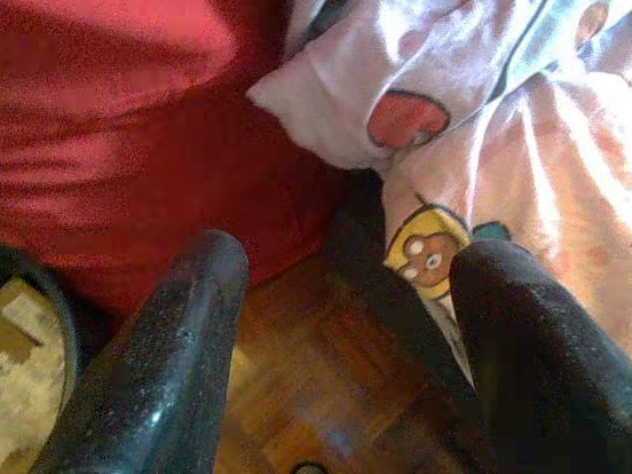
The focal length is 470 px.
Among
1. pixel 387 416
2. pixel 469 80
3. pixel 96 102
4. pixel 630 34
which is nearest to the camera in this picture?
pixel 96 102

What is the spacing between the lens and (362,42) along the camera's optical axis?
28.2cm

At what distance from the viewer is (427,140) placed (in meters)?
0.341

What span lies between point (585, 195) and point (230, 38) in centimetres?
25.4

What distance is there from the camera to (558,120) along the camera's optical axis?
1.056 feet

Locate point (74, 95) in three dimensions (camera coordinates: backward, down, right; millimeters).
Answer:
(-244, -75, -129)

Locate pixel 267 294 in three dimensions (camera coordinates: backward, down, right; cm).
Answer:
(-72.4, 9.1, -7.8)

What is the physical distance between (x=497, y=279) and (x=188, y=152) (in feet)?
0.999

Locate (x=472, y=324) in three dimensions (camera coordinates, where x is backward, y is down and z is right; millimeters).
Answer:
(-93, 18, 31)

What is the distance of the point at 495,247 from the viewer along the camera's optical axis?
0.097 metres

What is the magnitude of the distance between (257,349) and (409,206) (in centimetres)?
41.9

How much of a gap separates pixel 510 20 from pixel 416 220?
14.5 centimetres

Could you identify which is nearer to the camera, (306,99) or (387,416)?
(306,99)

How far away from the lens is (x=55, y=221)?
339mm

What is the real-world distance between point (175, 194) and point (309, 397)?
406 mm

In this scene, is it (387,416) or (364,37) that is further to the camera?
(387,416)

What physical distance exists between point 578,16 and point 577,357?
328mm

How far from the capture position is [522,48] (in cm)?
30.0

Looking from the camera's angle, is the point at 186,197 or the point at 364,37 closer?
the point at 364,37

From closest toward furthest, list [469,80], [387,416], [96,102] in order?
[96,102] < [469,80] < [387,416]

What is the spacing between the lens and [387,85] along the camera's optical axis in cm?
29.5

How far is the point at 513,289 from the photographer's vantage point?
0.080m

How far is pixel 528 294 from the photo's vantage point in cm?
7.6
